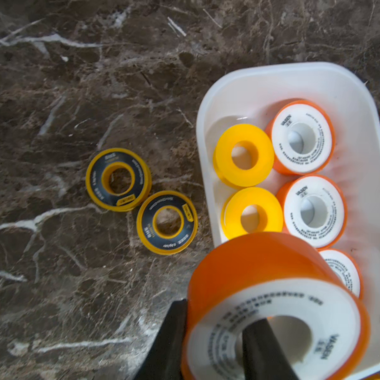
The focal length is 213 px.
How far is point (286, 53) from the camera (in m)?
0.25
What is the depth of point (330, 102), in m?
0.21
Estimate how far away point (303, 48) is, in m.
0.26
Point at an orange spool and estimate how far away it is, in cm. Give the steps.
Location: (261, 264)
Opposite edges: (187, 306), (364, 306)
Size in pixels = 364 - 187 = 177 px
True size ≈ 6.8 cm
Distance = focal length * true size / size in pixels = 213 * 6.8 / 177 = 8.2 cm
